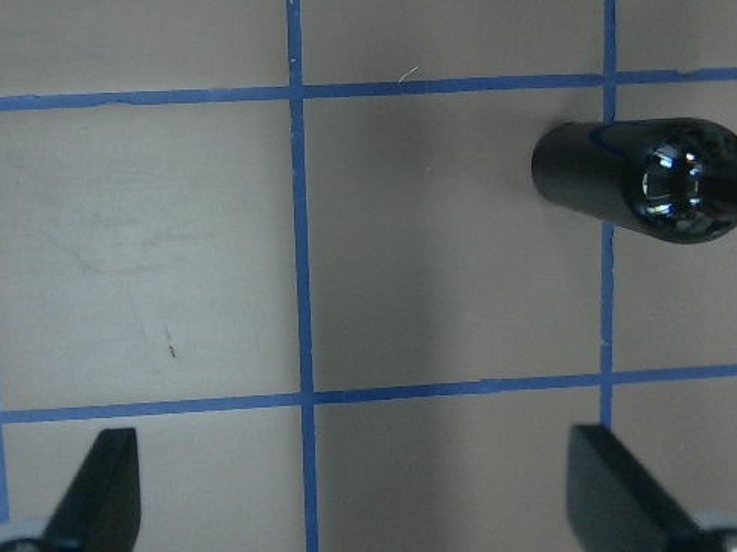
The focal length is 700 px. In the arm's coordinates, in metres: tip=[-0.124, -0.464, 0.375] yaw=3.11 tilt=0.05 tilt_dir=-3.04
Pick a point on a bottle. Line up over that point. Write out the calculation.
Bottle: at (676, 180)
Going straight down, the gripper lands at: (285, 216)
Error right in the picture ≈ 0.205 m
Error up in the picture ≈ 0.038 m
Picture right, in the arm's axes = (cos(yaw), sin(yaw)) = (cos(3.11), sin(3.11)) = (-1.000, 0.032)
Picture up, in the arm's axes = (-sin(yaw), cos(yaw)) = (-0.032, -1.000)
Move = error right · picture right + error up · picture up = 0.205 · (-1.000, 0.032) + 0.038 · (-0.032, -1.000) = (-0.206, -0.031) m
Goal = tip + move = (-0.124, -0.464) + (-0.206, -0.031) = (-0.330, -0.495) m
Length of the move = √((-0.206)² + (-0.031)²) = 0.208 m
Already lined up (within 0.02 m)? 0.208 ≥ 0.02, so no
